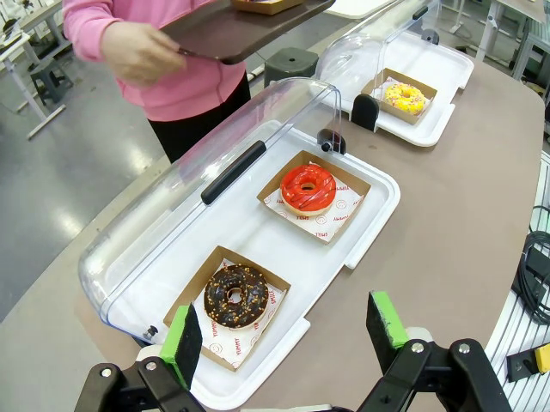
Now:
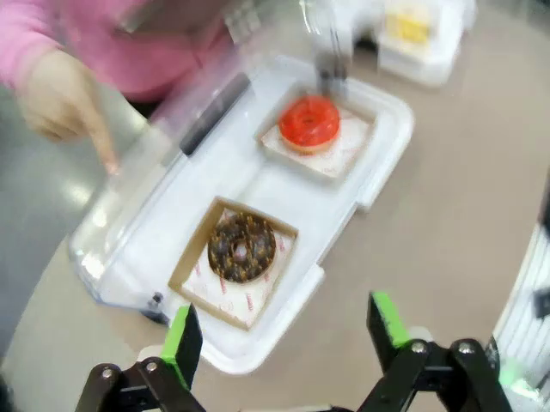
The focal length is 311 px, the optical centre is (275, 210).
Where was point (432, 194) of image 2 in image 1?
[413, 261]
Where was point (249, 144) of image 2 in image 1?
[253, 203]
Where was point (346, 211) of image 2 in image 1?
[335, 272]
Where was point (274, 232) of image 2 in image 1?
[268, 284]
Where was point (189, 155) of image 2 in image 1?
[207, 205]
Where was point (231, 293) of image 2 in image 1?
[221, 336]
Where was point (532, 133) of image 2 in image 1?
[511, 208]
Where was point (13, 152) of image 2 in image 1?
[12, 171]
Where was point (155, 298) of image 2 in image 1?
[150, 331]
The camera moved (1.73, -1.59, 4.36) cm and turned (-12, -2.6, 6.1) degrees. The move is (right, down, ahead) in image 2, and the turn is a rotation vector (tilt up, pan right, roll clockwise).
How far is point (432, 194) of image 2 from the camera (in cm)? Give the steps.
Same point in image 1: (413, 261)
Lens distortion: too large to triangulate
Depth by eye ~ 40.6 cm
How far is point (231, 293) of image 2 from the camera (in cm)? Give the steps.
Same point in image 1: (221, 336)
Lens distortion: too large to triangulate
Depth by eye ~ 40.2 cm
